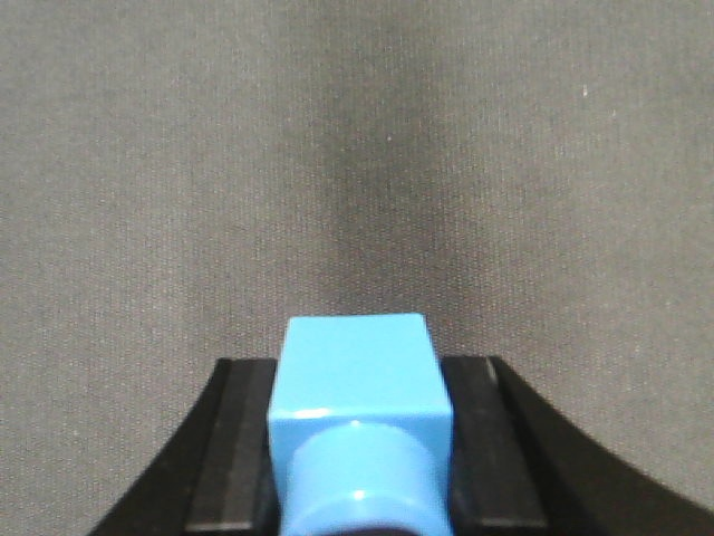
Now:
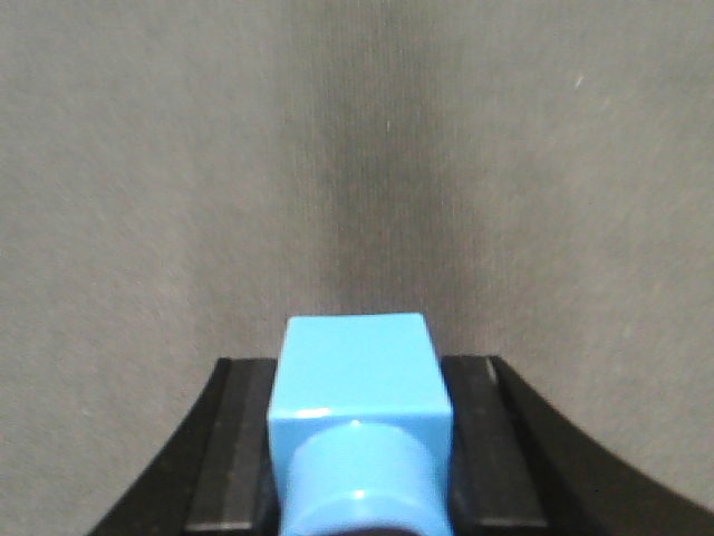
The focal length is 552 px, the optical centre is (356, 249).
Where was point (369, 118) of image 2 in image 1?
[370, 131]
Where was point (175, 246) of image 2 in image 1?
[169, 262]
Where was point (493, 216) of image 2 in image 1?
[498, 231]
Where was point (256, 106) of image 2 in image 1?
[253, 119]
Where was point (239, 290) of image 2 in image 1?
[235, 308]
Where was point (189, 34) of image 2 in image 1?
[185, 45]
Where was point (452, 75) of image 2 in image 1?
[454, 87]
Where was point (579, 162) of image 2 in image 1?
[586, 176]
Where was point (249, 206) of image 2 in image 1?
[246, 220]
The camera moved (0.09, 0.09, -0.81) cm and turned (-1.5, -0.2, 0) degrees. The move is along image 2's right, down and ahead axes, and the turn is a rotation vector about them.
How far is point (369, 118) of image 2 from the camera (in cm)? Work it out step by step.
Match in image 1: (370, 131)
Lens distortion: small
Corrected for the turn = (370, 131) rotated by (1.5, 0.2, 0) degrees = (372, 116)
Shift in x = 372 - 369 = 3 px, too small to triangulate
Depth ≈ 25.6 cm
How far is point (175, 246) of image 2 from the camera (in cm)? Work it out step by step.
Match in image 1: (169, 262)
Lens distortion: small
Corrected for the turn = (169, 262) rotated by (1.5, 0.2, 0) degrees = (171, 248)
Shift in x = 171 - 175 = -4 px, too small to triangulate
Depth ≈ 25.4 cm
